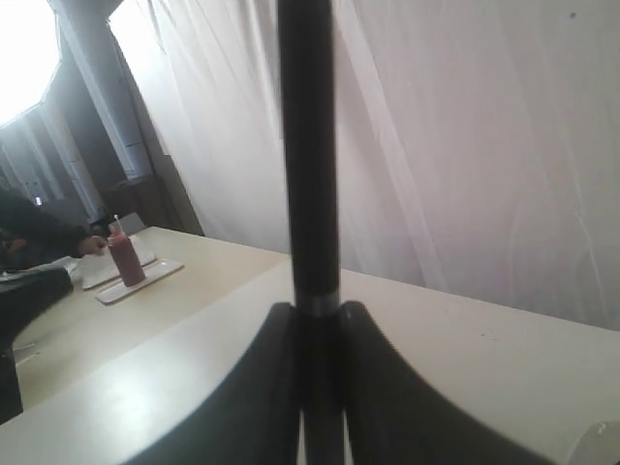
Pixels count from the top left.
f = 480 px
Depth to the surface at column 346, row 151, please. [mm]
1119
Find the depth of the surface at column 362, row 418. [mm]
82
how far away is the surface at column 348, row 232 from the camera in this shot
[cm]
124.9
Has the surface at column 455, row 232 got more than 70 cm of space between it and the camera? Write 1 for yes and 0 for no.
1
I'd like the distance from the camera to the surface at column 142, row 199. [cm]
305.3
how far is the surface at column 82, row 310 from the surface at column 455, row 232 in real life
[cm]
121.9
